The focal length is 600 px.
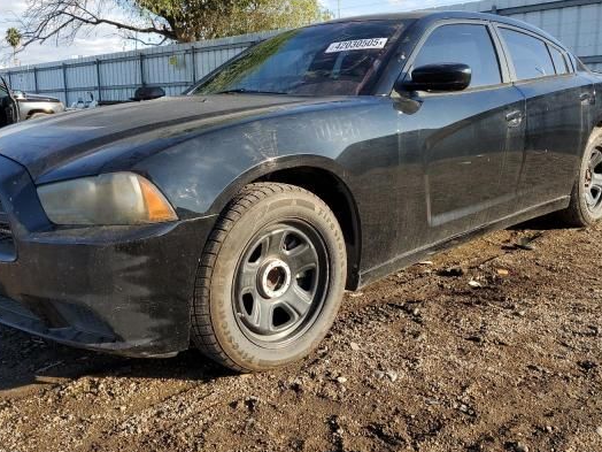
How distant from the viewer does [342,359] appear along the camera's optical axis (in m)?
2.71

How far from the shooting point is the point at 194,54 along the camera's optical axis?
18.8 m

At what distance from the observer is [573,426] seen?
2196 millimetres

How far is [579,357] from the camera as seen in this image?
2755 mm

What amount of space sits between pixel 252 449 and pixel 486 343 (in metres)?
1.35

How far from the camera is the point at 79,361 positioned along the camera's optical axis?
2728mm

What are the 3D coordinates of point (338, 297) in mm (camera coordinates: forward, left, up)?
(2795, -173, -332)

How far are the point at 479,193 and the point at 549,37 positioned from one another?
1956 mm

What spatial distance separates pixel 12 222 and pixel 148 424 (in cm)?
92

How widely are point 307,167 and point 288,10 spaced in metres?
23.6

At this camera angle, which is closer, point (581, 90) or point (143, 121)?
point (143, 121)

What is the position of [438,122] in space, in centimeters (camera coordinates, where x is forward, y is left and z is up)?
(316, -72, 55)

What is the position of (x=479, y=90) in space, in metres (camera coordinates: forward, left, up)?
(3.57, -1.06, 0.81)

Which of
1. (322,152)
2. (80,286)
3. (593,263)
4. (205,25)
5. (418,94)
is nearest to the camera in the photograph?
(80,286)

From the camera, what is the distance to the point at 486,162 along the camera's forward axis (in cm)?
348

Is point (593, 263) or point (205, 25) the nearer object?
point (593, 263)

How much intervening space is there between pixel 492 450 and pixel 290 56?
2.44 m

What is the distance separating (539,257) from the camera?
4282 millimetres

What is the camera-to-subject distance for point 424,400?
2370 millimetres

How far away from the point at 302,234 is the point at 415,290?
1249 millimetres

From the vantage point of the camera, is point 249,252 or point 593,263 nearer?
point 249,252

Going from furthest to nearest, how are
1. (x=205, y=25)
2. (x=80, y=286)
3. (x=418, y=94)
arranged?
(x=205, y=25) → (x=418, y=94) → (x=80, y=286)

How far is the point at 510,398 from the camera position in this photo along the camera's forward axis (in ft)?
7.84
